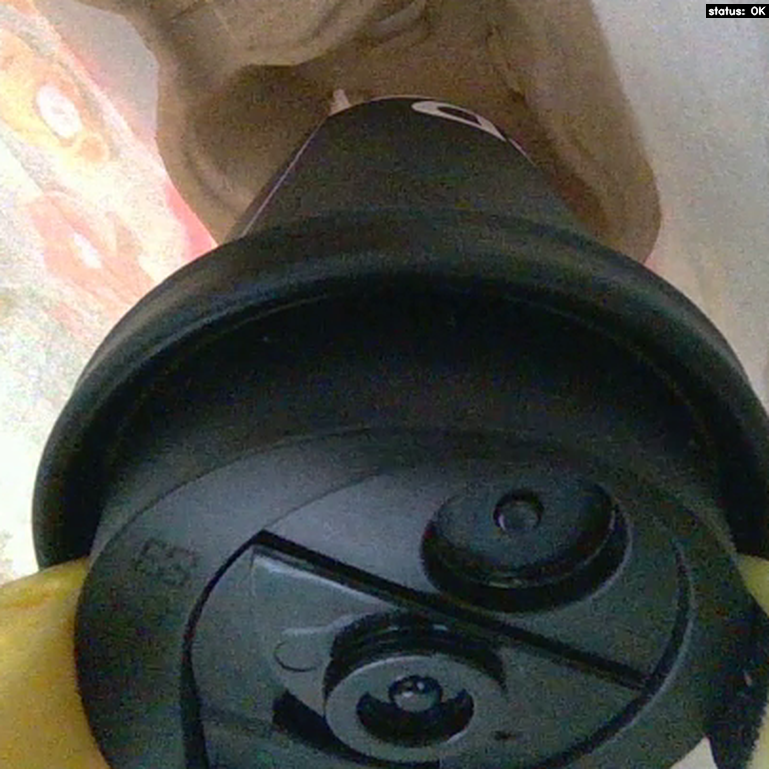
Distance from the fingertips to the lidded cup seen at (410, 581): 2.0 centimeters.
